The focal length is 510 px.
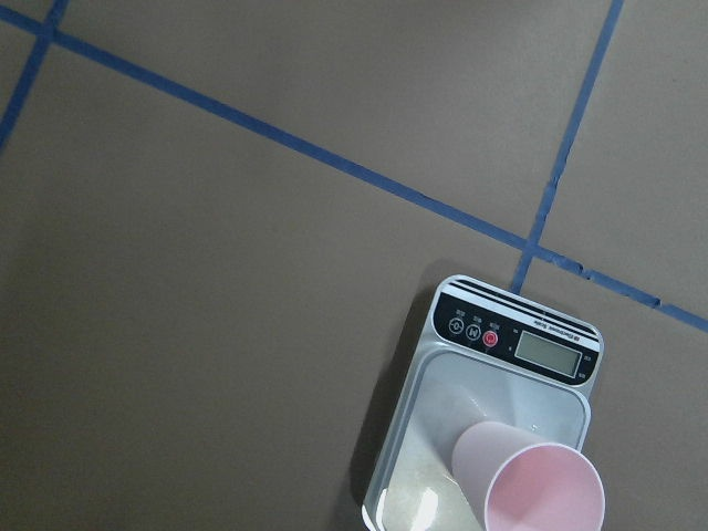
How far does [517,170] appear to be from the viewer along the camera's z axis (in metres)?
0.422

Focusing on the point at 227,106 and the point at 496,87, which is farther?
the point at 496,87

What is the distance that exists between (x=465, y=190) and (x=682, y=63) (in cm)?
22.8

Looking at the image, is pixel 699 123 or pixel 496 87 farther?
pixel 699 123

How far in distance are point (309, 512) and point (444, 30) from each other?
1.293ft

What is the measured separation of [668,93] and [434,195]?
0.229 m

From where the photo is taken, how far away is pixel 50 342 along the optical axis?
1.211ft

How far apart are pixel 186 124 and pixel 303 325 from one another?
0.573 feet

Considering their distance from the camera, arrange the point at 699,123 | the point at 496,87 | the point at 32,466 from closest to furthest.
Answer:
the point at 32,466 → the point at 496,87 → the point at 699,123

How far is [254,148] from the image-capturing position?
1.282ft

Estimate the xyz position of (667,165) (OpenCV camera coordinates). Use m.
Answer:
(0.270, -0.089, 0.442)

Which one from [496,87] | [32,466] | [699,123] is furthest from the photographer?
[699,123]

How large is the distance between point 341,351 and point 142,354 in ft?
0.484

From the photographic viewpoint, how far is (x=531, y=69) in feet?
1.388

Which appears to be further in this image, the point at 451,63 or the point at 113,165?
the point at 451,63

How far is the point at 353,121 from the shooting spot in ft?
1.319

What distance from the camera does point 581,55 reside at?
16.91 inches

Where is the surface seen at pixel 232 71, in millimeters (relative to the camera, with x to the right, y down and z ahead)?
(-92, -149, 388)

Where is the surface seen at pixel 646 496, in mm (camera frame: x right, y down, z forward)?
(251, 196, 440)

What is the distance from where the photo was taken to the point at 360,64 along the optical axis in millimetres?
403

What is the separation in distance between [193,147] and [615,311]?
0.368 meters

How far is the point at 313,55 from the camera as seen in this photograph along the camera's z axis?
397 mm

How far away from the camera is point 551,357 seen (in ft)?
1.336
